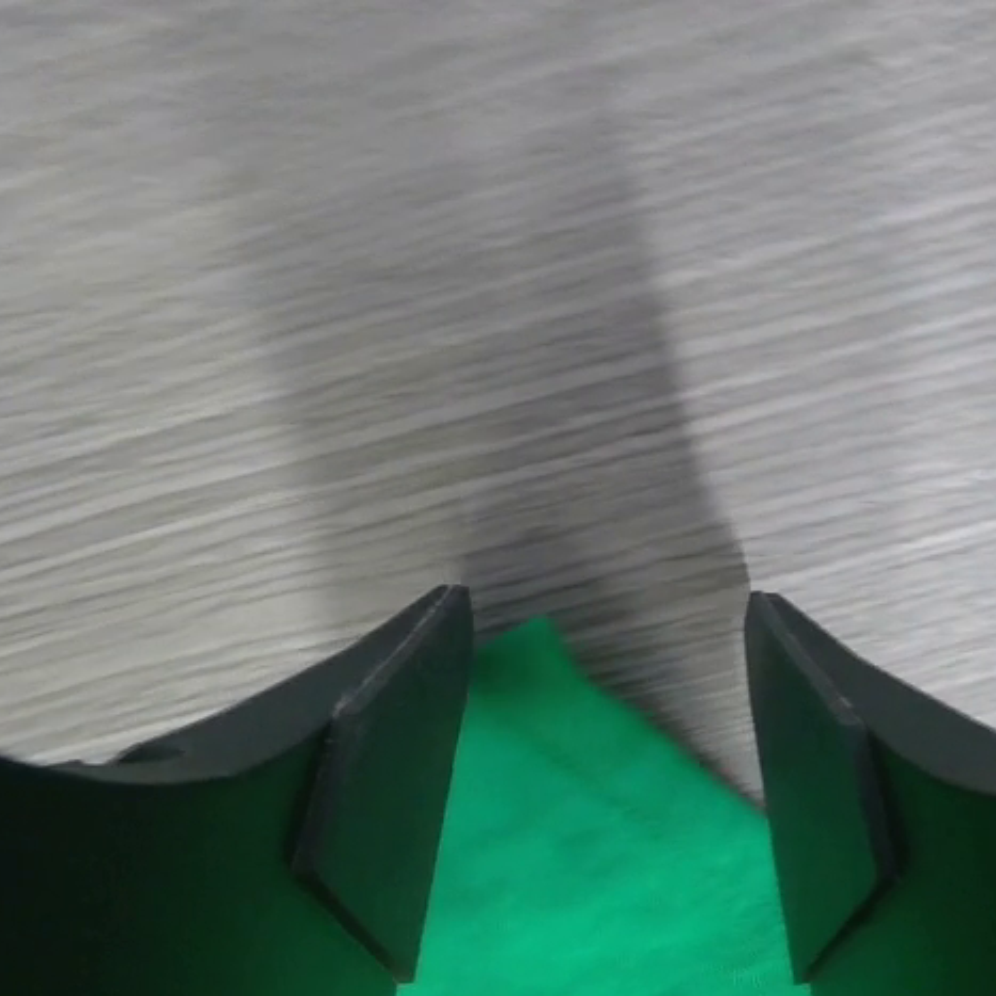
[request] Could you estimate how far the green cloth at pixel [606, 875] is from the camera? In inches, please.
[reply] It's roughly 6.6in from the lens.
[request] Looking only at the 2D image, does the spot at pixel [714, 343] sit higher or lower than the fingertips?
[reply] The spot at pixel [714, 343] is higher in the 2D image.
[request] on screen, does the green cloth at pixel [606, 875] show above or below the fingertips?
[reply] The green cloth at pixel [606, 875] appears below the fingertips in the photo.
